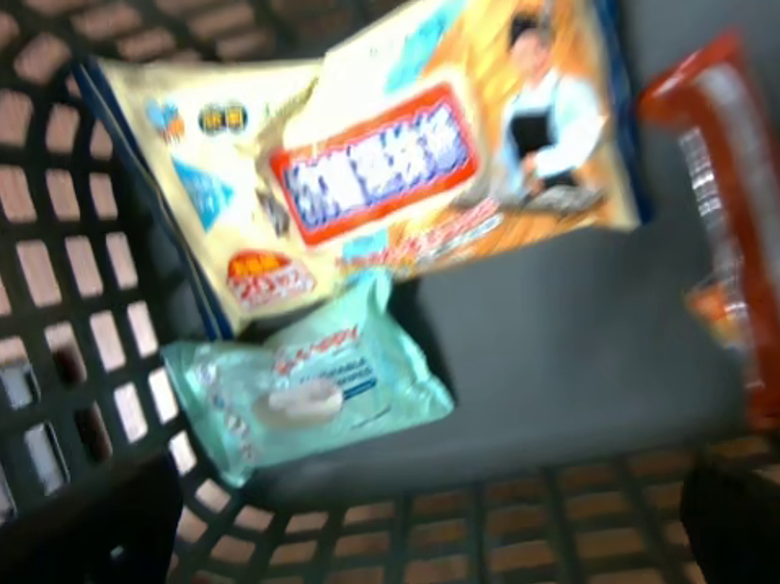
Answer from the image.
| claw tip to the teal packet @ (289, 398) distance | 17.4 cm |
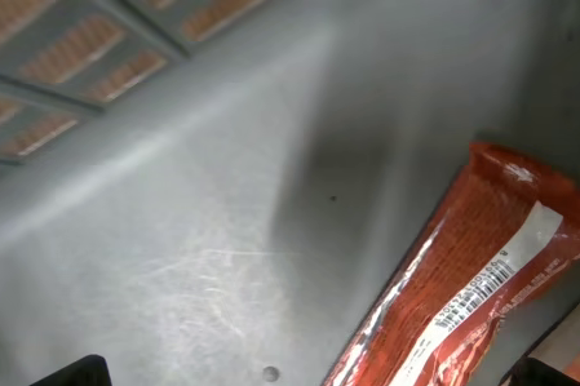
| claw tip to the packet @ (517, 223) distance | 9.1 cm |
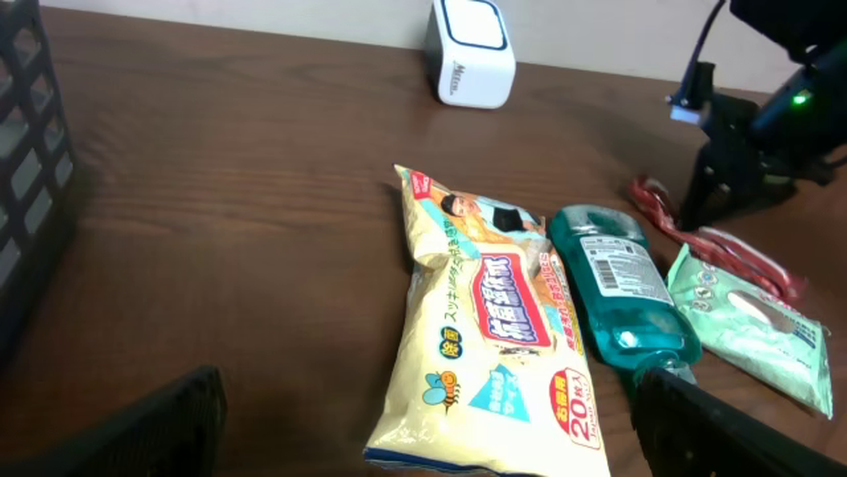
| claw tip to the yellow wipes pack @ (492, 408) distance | 11.0 cm |
